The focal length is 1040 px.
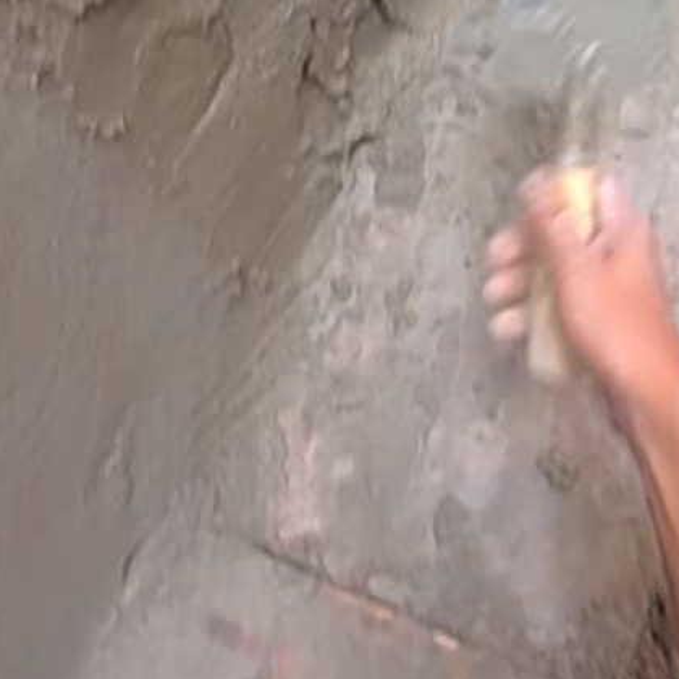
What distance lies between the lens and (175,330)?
61.4 centimetres

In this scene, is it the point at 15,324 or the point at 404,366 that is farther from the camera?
the point at 404,366

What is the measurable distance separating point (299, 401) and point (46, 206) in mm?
312

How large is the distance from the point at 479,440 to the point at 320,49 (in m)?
0.28

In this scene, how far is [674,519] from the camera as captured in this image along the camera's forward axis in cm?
45.2

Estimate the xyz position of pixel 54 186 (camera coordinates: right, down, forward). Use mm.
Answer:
(-118, -66, 454)

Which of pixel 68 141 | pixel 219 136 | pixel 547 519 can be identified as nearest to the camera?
pixel 68 141

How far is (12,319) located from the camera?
1.527 feet

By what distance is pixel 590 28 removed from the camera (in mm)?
528

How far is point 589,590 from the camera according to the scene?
25.73 inches

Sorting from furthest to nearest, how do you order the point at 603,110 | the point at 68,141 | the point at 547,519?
the point at 603,110 > the point at 547,519 > the point at 68,141

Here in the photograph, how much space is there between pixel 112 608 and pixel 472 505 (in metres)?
0.23

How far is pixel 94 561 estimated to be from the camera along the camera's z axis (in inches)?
25.35

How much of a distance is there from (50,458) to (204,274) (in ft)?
0.45

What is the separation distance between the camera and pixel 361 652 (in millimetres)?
660

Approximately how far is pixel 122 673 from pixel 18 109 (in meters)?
0.39

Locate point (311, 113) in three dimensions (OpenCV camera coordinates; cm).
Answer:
(-1.9, -15.0, 68.7)

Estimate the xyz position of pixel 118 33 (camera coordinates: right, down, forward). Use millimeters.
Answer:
(-93, -131, 447)

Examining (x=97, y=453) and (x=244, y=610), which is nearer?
(x=97, y=453)

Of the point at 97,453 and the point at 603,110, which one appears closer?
the point at 97,453

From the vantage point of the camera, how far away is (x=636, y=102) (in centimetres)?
73.8

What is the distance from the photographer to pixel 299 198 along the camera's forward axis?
72.0 cm

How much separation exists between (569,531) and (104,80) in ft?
1.32
